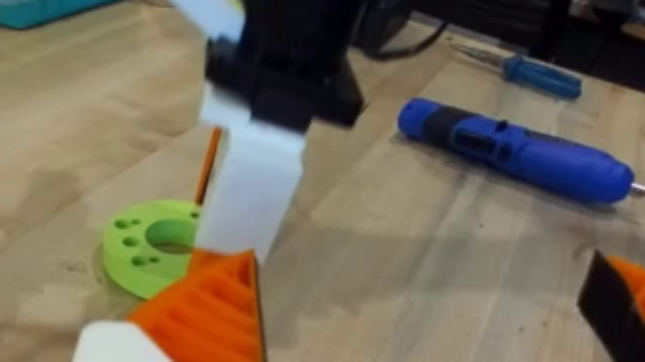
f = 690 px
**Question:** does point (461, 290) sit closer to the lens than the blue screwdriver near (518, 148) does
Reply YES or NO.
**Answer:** YES

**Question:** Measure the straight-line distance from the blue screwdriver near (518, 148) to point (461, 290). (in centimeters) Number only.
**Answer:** 19.7

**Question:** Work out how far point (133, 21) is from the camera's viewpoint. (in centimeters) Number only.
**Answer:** 80.1

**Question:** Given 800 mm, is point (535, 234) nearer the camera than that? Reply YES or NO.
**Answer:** YES

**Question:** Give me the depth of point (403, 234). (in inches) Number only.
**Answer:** 20.9

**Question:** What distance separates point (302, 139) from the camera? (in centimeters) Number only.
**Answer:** 30.6

